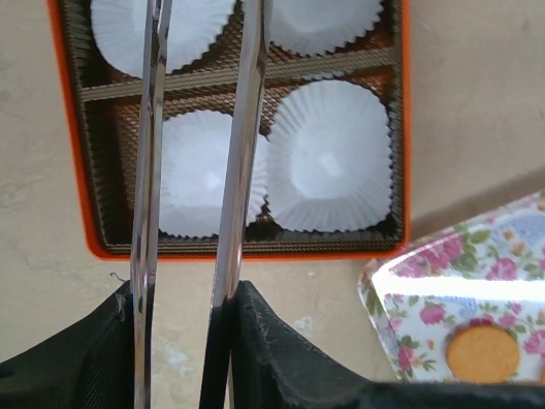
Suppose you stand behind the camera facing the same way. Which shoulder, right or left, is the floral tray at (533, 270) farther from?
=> left
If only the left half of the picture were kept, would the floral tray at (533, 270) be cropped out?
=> yes
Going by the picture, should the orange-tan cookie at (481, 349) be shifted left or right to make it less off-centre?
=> left
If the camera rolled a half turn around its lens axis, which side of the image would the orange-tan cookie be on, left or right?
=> left
